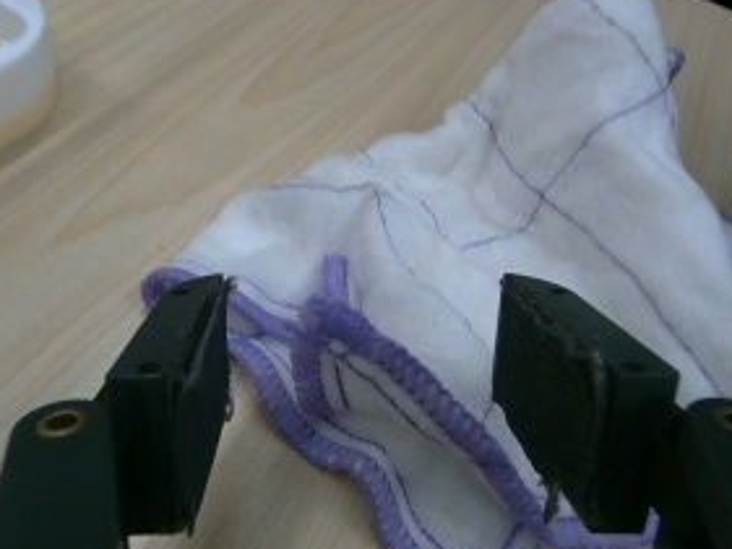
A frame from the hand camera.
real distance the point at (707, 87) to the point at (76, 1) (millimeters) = 293
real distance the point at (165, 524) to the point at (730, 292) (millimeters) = 143
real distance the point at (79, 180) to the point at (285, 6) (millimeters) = 132
